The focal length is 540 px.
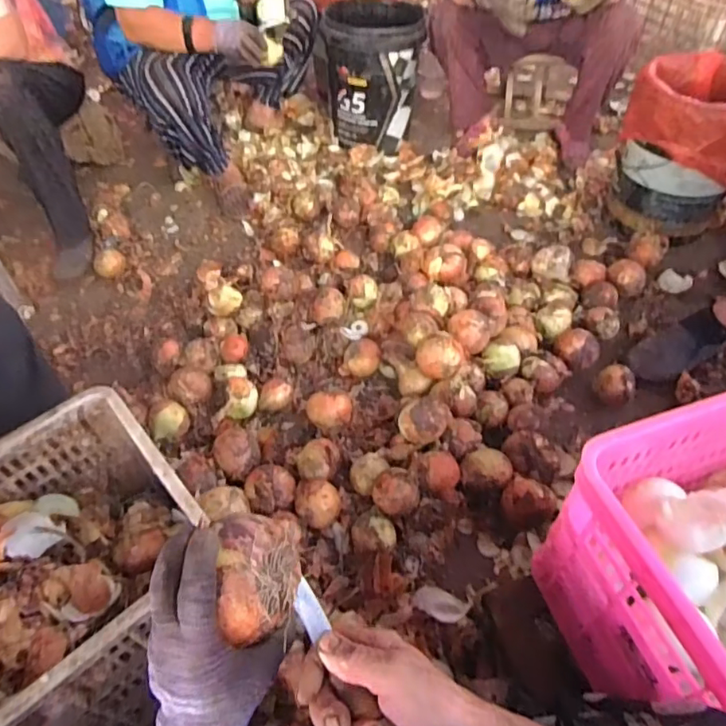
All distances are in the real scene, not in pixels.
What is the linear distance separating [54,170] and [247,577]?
1309 millimetres

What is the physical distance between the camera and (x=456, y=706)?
1.097ft

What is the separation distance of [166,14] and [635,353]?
4.389 ft

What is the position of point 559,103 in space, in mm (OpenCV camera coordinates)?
(700, -928, 1925)

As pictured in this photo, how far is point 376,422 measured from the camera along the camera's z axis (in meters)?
1.082

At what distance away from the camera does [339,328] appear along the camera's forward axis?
1.147 metres

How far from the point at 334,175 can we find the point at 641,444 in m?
1.288

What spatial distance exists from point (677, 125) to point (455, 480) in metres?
0.945

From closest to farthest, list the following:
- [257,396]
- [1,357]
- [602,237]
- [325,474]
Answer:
[1,357]
[325,474]
[257,396]
[602,237]

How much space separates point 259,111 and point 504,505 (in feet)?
4.805

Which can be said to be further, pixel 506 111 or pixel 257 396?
pixel 506 111

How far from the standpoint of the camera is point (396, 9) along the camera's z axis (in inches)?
65.74

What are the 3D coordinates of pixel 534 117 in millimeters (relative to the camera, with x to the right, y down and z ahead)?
(580, -830, 1822)

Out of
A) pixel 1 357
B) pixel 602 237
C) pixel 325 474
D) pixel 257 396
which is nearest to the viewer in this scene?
pixel 1 357

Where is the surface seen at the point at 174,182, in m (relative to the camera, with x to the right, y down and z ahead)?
(-0.578, -0.554, 1.657)

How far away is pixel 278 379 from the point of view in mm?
1098

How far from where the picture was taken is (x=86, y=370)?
1.183 metres

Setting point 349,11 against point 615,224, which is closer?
point 615,224

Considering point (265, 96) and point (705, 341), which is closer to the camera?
point (705, 341)

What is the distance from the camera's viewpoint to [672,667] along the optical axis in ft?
1.702

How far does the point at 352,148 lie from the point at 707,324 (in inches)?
43.78

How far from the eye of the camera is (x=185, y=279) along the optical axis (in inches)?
53.46

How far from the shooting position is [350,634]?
14.99 inches
